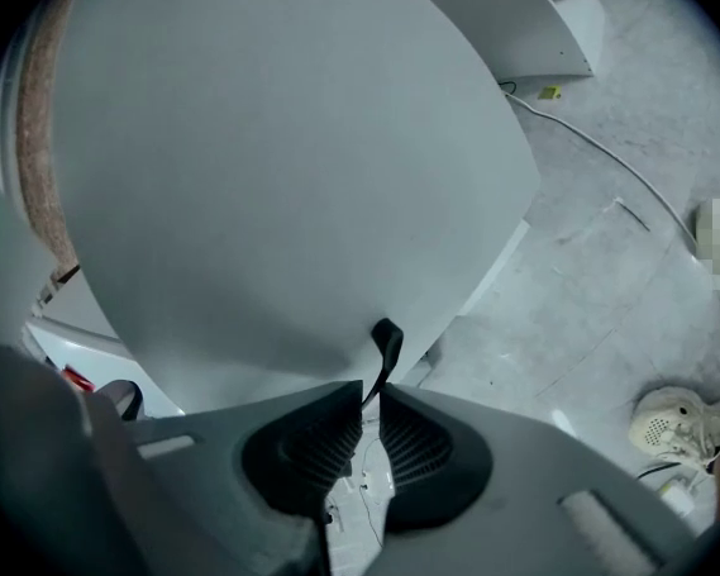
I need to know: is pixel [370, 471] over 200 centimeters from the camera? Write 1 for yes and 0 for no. 0
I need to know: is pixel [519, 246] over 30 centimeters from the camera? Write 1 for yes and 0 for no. 1
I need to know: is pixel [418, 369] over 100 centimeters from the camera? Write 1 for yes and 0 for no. 0
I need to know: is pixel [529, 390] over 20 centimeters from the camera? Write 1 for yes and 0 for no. 1
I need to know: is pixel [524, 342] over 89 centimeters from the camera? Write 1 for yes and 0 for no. 0
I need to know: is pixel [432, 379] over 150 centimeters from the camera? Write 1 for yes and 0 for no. 0
